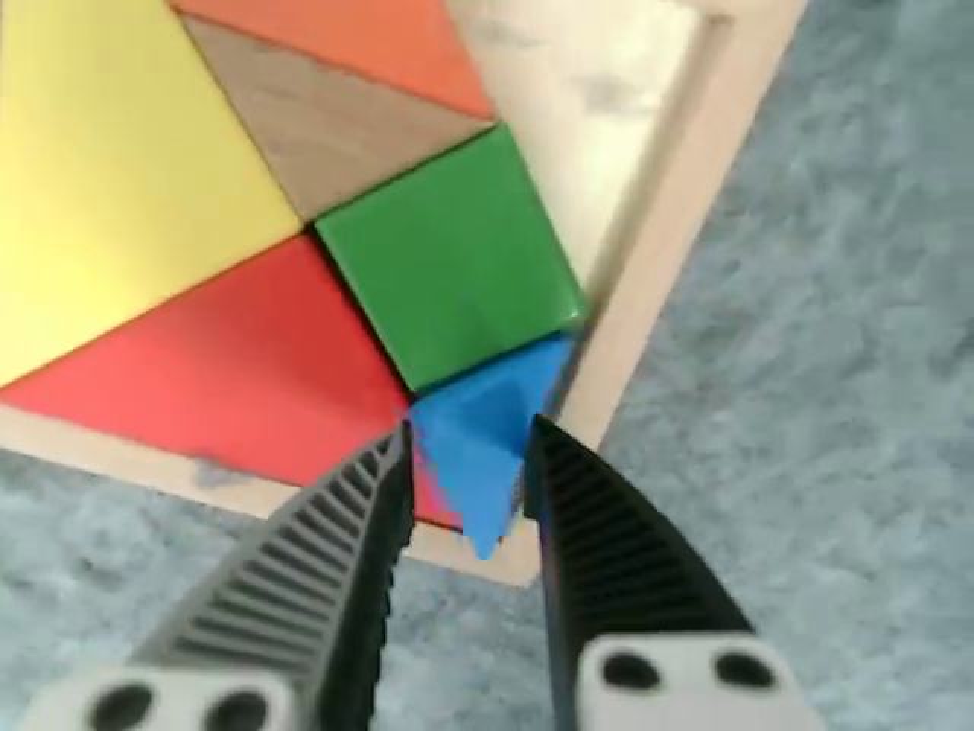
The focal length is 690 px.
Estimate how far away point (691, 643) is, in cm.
7.5
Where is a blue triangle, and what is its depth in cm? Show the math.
Pixel: (472, 422)
Edge pixels: (414, 406), (524, 447)
Apparent size = sqrt((524 - 414)**2 + (447 - 406)**2) = 117 px
Real size ~ 2.1 cm
Depth = focal length * real size / apparent size = 690 * 2.1 / 117 = 12.4 cm
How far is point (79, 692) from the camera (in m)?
0.069
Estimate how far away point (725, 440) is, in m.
0.136
